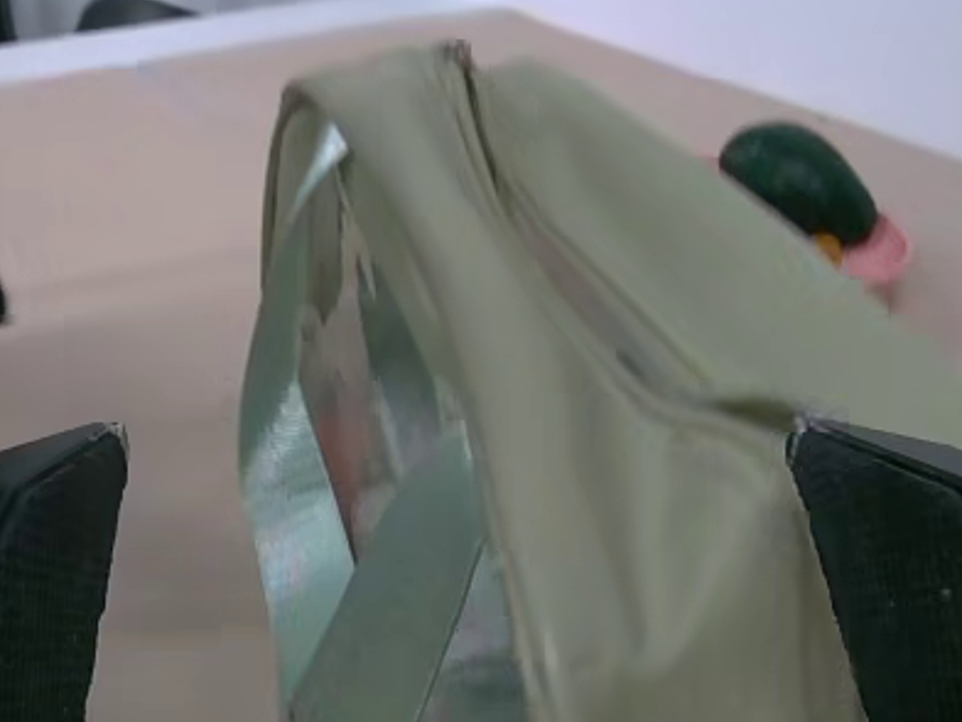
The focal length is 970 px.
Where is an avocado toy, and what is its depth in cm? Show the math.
Location: (833, 205)
Opposite edges: (741, 131), (874, 229)
Size in the image = √((874 - 741)² + (229 - 131)²) = 165 px
Physical size ≈ 8.8 cm
Distance = focal length × physical size / size in the image = 970 × 8.8 / 165 = 51.7 cm
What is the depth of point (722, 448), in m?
0.106
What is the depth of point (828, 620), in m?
0.096
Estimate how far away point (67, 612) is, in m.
0.083
